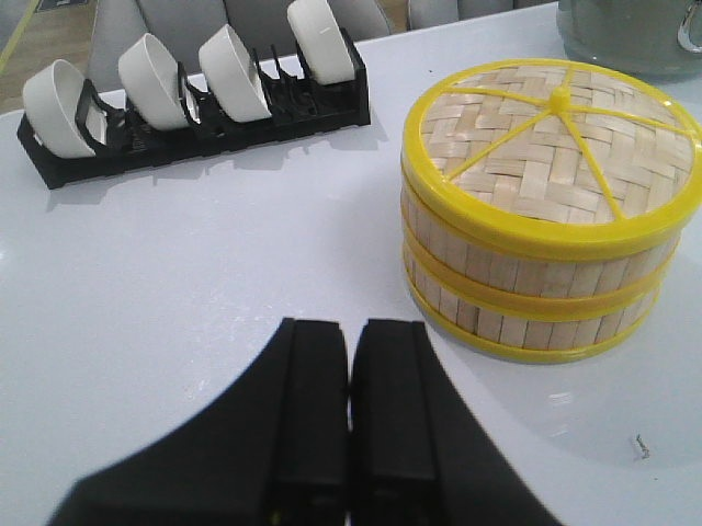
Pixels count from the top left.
Please report the distance between the lens and the spot at pixel (x=572, y=201). In millimetres, please. No need to be exact.
345
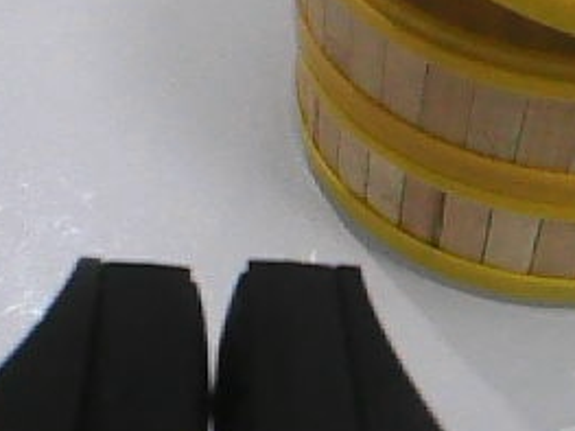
Please report the distance between the lens and the spot at pixel (x=370, y=324). In millimetres, please. No need to be exact.
105
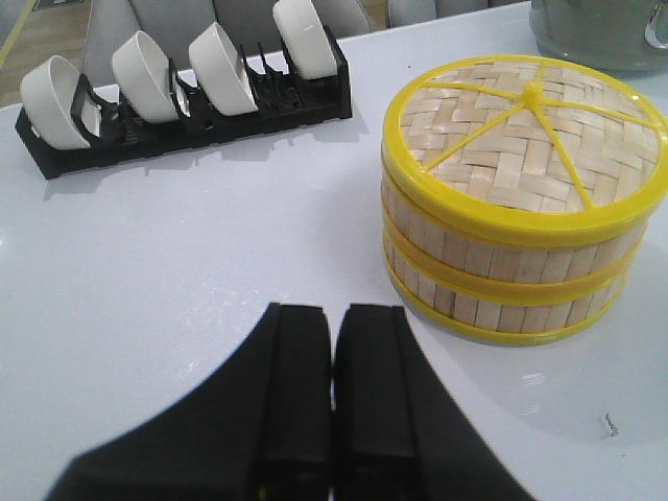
Please report the distance between the lens and the spot at pixel (x=89, y=254). In millimetres, please. No need to be exact.
546
